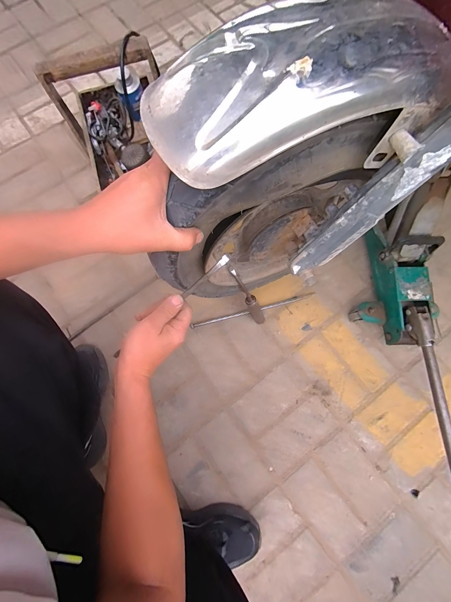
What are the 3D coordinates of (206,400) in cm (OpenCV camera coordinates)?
(-4.7, 24.3, 62.8)

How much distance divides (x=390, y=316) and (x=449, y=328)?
0.207m

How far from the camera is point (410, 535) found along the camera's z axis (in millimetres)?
543

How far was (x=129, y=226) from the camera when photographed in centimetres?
24.3

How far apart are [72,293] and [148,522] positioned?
0.601m

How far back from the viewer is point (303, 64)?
0.167 m

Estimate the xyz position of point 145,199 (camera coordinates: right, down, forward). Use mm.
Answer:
(-75, -95, 242)

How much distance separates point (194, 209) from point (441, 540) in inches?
32.08

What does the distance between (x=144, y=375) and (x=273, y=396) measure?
1.308 feet

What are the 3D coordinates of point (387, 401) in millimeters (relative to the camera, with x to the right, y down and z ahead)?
(388, 239, 616)

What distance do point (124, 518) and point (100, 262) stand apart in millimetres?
601

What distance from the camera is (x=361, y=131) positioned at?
23.6 centimetres

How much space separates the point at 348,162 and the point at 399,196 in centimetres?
5.9

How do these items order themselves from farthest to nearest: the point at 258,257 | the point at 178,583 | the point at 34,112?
the point at 34,112 > the point at 258,257 > the point at 178,583

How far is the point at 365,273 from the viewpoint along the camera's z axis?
0.691m

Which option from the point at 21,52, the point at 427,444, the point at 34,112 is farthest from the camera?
the point at 21,52

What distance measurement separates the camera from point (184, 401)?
0.631m

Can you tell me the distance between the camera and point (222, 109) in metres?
0.179

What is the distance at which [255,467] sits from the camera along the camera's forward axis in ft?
1.932

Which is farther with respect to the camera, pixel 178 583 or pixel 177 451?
pixel 177 451

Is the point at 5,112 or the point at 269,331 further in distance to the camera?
the point at 5,112

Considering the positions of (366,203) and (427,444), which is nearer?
(366,203)

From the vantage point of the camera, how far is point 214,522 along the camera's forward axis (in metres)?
0.516
